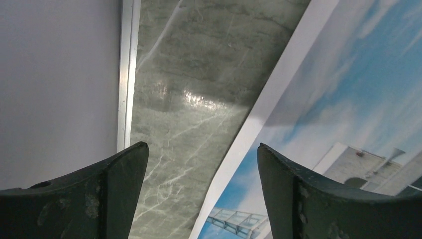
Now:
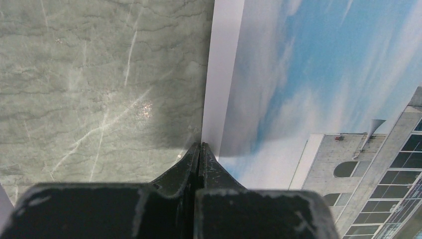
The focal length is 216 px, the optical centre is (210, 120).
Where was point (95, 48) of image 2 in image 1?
[253, 55]
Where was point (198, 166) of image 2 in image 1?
on the gripper
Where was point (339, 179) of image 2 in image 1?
hidden
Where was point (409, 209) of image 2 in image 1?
out of view
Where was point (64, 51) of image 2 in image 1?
[229, 52]
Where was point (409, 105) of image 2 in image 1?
out of view
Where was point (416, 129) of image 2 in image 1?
out of view
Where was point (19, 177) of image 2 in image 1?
[145, 136]
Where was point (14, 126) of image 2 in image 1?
[163, 97]
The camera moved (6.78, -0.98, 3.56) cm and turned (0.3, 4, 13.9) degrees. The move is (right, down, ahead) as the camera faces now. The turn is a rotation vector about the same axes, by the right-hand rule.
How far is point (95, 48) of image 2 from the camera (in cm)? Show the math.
In image 1: (253, 55)
Lens distortion: small
Corrected for the turn = (253, 55) rotated by (-0.3, -4, -13.9) degrees = (221, 50)
Shift in x = 221 − 95 = 126 px
Pixels from centre = 221 − 210 = 11 px
Depth = (focal length × move right − pixels from centre × move ahead) ÷ shift = (216 × 6.78 − 11 × 3.56) ÷ 126 = (1464.48 − 39.16) ÷ 126 = 1425.32 ÷ 126 = 11.3 cm
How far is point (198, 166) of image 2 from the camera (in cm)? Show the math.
In image 1: it moves with the camera, so can't triangulate
Estimated depth ≈ 10.2 cm
